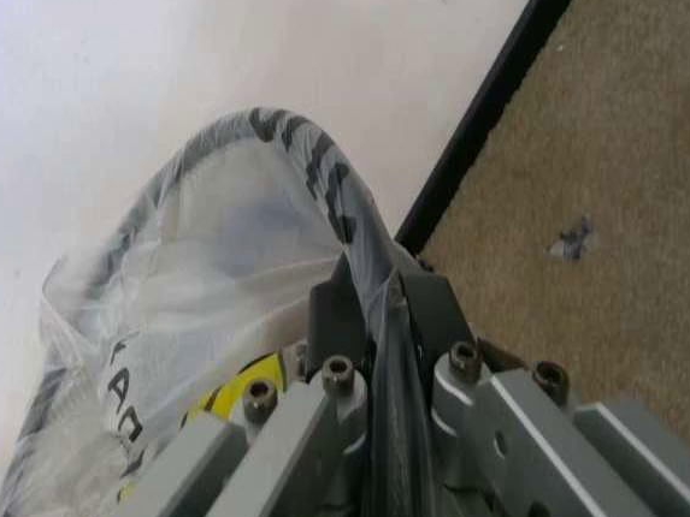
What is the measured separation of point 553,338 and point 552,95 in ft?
0.710

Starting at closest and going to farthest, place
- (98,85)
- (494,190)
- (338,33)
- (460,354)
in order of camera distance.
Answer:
(460,354)
(98,85)
(338,33)
(494,190)

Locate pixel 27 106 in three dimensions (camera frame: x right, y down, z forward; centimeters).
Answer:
(-25.1, -9.0, 29.6)

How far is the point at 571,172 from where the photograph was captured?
44.2cm

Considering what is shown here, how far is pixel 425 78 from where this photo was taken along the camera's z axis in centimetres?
44.8

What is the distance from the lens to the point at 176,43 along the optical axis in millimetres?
324

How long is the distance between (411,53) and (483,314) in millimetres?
243

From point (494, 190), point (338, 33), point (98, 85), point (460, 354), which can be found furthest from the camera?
point (494, 190)

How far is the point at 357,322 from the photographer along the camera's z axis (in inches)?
4.12

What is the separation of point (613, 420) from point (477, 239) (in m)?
0.449

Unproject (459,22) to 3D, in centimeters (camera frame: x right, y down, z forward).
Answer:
(12.4, -19.3, 43.5)

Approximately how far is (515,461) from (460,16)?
0.434 m

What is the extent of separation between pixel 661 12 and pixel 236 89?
43.1cm

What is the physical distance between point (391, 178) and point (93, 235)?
12.93 inches

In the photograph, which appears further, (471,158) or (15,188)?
(471,158)

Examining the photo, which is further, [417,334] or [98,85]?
[98,85]

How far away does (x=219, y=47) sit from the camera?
340mm

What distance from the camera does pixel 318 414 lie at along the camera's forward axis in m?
0.075

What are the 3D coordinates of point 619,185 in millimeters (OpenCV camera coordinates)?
(276, -55, 406)

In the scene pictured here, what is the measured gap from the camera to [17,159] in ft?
1.010

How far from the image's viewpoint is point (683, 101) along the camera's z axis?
385 millimetres

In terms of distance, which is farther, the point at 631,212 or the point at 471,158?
the point at 471,158

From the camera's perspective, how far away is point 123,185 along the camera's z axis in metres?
0.354
